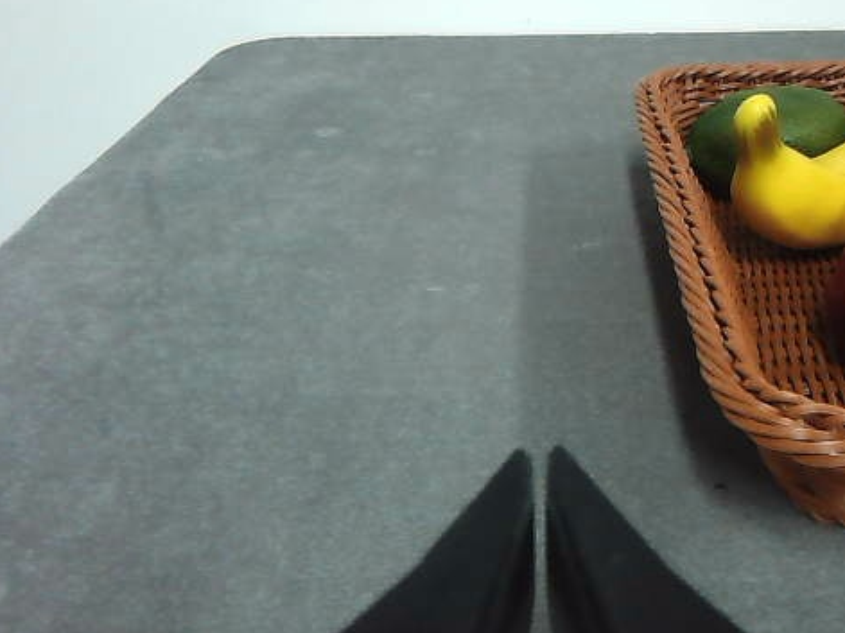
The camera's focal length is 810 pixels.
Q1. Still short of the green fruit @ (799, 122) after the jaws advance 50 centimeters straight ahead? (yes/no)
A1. no

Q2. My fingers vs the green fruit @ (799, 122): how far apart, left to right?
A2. right 0.124 meters

